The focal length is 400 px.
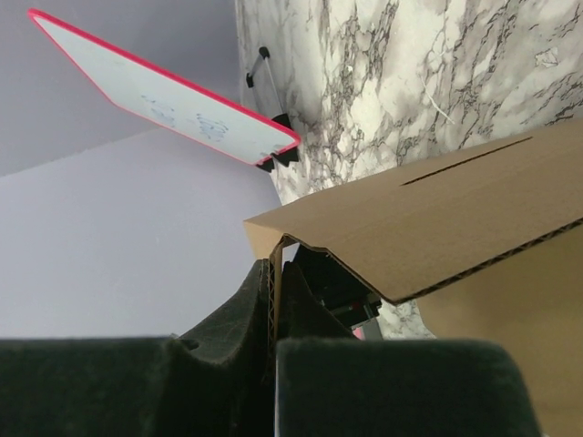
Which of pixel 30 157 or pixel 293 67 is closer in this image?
pixel 293 67

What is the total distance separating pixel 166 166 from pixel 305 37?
52.0 centimetres

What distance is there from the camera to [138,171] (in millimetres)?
832

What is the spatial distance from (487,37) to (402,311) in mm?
284

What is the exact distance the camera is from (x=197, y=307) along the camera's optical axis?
760 millimetres

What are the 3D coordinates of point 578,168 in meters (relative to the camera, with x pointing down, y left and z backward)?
(-0.015, -0.086, -0.116)

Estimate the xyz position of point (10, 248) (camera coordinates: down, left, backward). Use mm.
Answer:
(58, 536, -752)

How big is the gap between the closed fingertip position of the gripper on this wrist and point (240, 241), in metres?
0.670

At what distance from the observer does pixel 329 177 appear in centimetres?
48.5

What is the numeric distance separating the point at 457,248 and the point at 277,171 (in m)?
0.649

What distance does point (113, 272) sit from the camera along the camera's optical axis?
76.2 cm

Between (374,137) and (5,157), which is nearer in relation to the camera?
(374,137)

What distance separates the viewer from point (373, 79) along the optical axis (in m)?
0.314

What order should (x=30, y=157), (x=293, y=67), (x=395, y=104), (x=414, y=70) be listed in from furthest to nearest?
(x=30, y=157)
(x=293, y=67)
(x=395, y=104)
(x=414, y=70)

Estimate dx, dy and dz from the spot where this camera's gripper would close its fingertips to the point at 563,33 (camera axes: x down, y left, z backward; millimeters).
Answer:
(-96, -116, -12)

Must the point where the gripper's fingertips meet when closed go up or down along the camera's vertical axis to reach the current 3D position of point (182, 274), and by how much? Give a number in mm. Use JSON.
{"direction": "down", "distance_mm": 90}

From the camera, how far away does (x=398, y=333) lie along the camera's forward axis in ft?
1.427

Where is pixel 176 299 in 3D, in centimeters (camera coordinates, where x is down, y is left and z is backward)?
(15.5, 22.1, -76.1)

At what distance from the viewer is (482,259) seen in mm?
87

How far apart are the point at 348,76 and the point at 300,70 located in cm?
12.1

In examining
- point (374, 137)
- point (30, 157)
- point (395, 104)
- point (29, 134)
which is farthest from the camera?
point (30, 157)

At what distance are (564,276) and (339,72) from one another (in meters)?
0.255

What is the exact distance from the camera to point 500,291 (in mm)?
239

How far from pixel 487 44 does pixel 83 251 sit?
77.5 centimetres

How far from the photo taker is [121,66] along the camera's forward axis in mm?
438

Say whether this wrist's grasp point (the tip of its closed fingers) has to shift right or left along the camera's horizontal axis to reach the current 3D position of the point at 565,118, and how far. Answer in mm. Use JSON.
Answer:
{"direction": "right", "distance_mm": 125}

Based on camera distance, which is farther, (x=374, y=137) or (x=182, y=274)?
(x=182, y=274)
